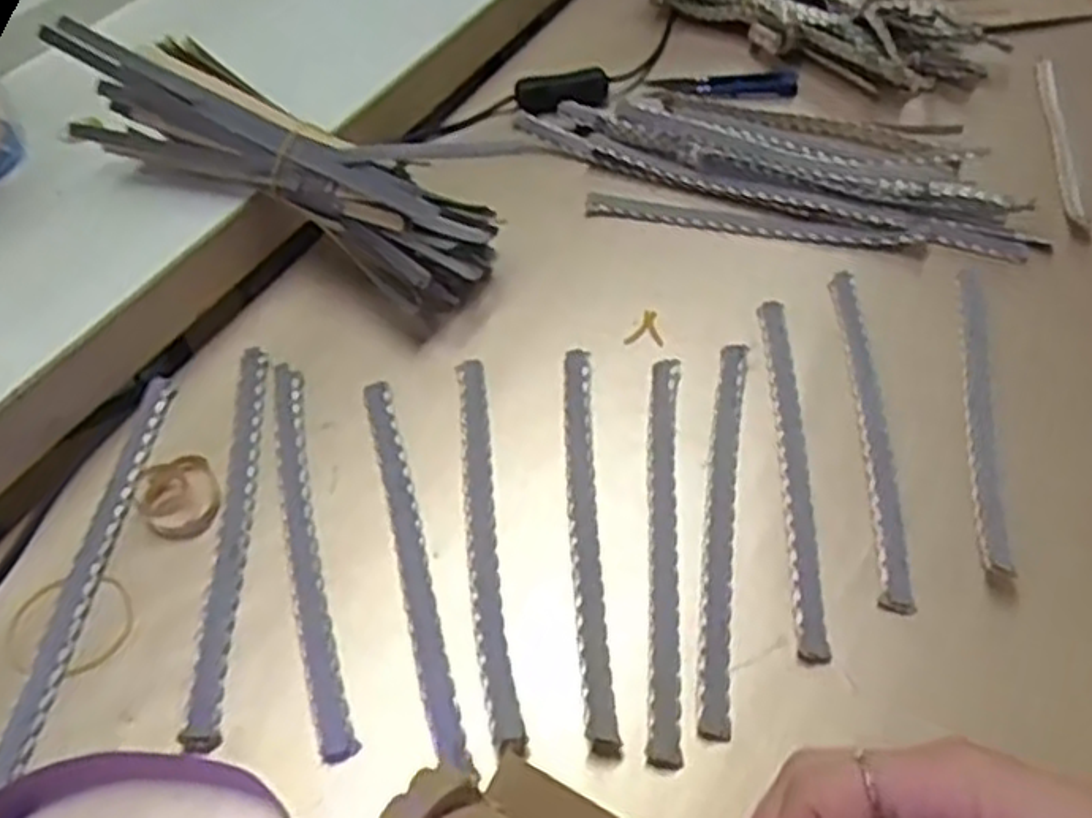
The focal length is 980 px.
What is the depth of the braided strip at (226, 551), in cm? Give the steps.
Opposite edges: (264, 352), (198, 753)
True span ≈ 17.4 cm
Span in the image = √((264 - 198)² + (753 - 352)²) = 406 px
Depth = focal length × true span / span in the image = 980 × 17.4 / 406 = 42.0 cm
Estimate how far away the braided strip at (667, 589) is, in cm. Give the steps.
Opposite edges: (664, 359), (664, 770)
True span ≈ 17.5 cm
Span in the image = 770 - 359 = 411 px
Depth = focal length × true span / span in the image = 980 × 17.5 / 411 = 41.7 cm
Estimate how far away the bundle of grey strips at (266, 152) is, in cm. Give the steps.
Opposite edges: (42, 40), (491, 269)
True span ≈ 26.3 cm
Span in the image = √((491 - 42)² + (269 - 40)²) = 504 px
Depth = focal length × true span / span in the image = 980 × 26.3 / 504 = 51.1 cm
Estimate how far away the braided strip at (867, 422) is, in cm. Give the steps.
Opposite edges: (846, 272), (900, 614)
True span ≈ 16.3 cm
Span in the image = √((900 - 846)² + (614 - 272)²) = 346 px
Depth = focal length × true span / span in the image = 980 × 16.3 / 346 = 46.2 cm
